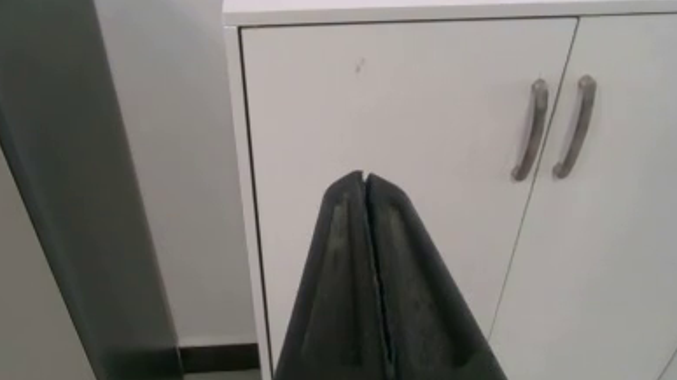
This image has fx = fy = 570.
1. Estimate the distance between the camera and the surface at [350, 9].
About 39.5 centimetres.
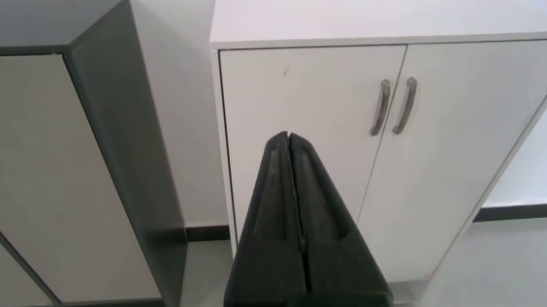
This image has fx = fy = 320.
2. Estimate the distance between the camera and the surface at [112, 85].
About 48.1 centimetres.
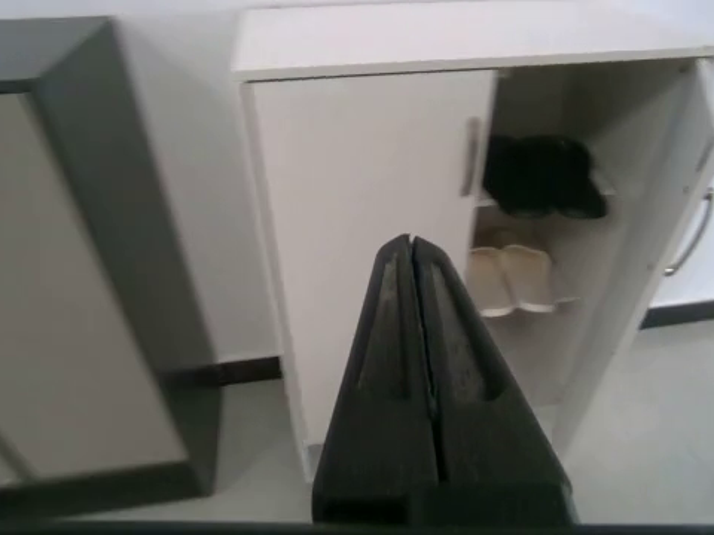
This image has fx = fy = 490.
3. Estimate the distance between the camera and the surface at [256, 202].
About 51.2 centimetres.
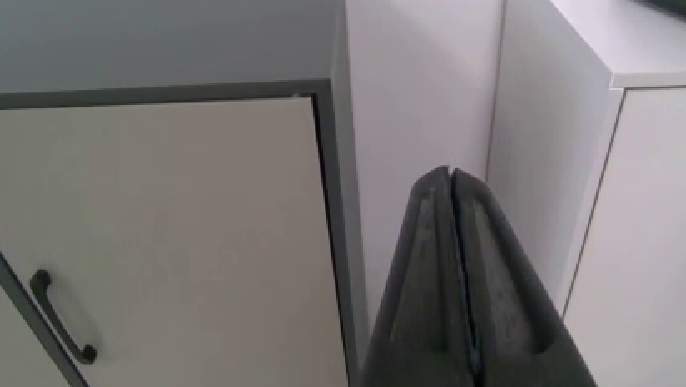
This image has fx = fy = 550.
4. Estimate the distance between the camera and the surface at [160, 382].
About 49.6 centimetres.
